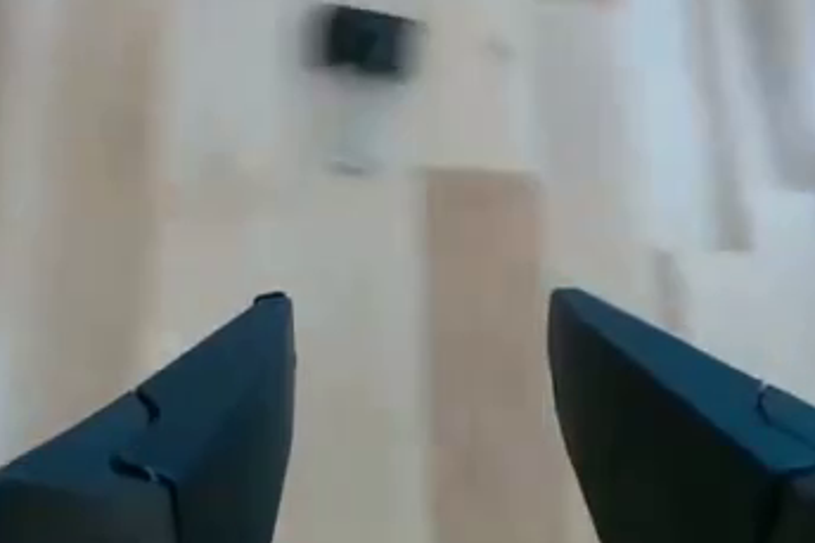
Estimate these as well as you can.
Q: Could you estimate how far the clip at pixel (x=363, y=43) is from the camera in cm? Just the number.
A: 26.6
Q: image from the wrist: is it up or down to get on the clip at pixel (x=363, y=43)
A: up
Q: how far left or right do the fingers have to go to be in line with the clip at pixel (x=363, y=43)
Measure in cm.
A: left by 0.8
